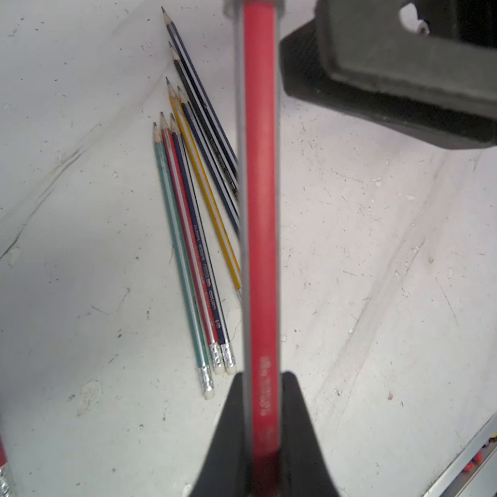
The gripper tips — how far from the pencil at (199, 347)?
13.8 centimetres
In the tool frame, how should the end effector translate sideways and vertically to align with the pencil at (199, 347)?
4.6 centimetres left / 9.0 centimetres down
